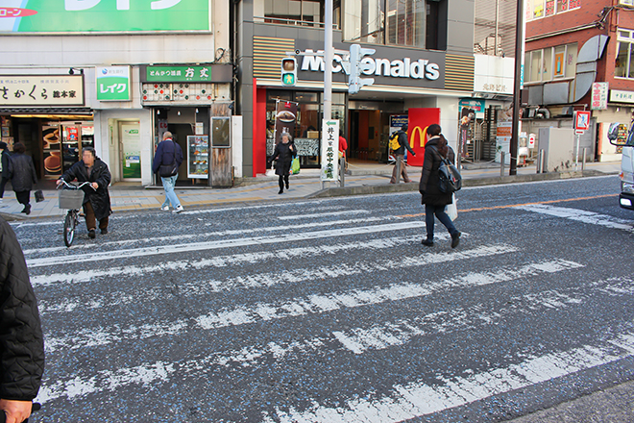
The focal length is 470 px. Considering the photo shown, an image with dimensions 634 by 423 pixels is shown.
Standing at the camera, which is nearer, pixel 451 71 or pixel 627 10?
pixel 451 71

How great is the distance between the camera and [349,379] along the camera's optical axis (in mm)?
3461

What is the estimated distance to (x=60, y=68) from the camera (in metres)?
16.5

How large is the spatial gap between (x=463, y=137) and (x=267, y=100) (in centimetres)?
996

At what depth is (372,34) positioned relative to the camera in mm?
19859

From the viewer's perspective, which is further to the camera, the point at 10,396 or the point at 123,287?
the point at 123,287

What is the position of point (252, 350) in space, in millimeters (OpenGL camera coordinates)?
(-541, -1159, -3891)

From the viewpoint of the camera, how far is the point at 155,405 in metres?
3.11

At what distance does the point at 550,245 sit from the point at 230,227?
5.70 metres

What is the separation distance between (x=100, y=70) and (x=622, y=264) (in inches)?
647

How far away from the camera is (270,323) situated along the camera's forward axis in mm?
4441

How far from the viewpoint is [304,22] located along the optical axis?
18375 millimetres

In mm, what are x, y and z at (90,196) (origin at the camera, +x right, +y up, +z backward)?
(-3972, 261, -8180)

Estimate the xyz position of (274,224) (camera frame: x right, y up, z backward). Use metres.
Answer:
(-0.86, -0.26, -9.36)

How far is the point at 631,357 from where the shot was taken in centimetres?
384

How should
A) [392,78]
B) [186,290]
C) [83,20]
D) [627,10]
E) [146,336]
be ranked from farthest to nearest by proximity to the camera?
1. [627,10]
2. [392,78]
3. [83,20]
4. [186,290]
5. [146,336]

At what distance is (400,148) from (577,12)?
19.1 metres

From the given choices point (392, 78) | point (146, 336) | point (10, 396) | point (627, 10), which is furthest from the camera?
point (627, 10)

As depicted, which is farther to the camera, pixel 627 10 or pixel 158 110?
pixel 627 10

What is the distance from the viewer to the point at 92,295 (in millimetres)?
5227

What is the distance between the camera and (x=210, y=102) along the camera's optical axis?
16.7m

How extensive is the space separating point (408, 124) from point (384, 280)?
59.4ft

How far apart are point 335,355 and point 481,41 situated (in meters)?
24.2
